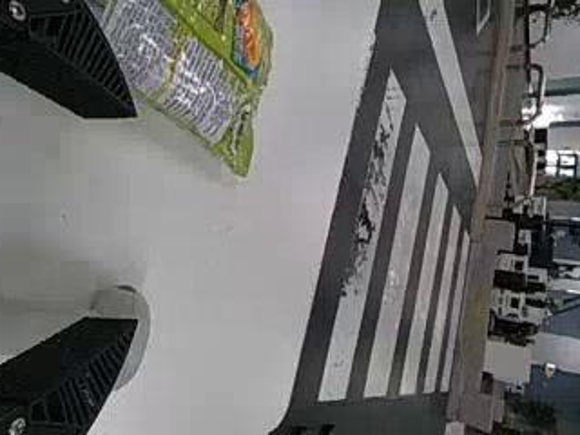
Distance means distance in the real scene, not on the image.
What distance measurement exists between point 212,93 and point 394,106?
9.239ft

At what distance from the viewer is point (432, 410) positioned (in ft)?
15.685

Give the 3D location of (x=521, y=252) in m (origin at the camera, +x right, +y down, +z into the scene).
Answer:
(4.673, 0.718, 8.100)

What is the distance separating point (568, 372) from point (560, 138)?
700.6 centimetres

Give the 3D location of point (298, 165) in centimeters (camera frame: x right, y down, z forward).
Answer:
(1.0, -6.8, 51.8)

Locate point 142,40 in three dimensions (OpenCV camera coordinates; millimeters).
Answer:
(-98, -117, 255)

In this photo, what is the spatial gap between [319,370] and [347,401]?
20.79 inches

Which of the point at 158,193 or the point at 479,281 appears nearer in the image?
the point at 158,193

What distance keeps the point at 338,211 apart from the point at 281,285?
5.936 feet

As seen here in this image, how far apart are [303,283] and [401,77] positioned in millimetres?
2812

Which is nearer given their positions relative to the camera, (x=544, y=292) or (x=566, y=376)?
(x=544, y=292)

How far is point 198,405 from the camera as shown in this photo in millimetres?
397

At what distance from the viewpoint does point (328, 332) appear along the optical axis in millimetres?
2306

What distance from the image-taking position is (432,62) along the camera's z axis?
11.991 ft

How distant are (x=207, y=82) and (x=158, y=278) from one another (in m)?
0.171

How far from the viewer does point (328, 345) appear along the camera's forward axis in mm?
2319

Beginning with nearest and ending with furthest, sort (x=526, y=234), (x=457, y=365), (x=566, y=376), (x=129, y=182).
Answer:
(x=129, y=182) → (x=457, y=365) → (x=526, y=234) → (x=566, y=376)

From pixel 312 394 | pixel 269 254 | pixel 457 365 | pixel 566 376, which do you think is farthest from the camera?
pixel 566 376

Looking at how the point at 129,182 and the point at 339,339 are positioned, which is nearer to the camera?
the point at 129,182

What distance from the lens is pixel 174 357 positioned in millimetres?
365

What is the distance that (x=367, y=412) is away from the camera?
2946mm

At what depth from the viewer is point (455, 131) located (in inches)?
182.01

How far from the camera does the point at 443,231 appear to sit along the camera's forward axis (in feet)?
14.699
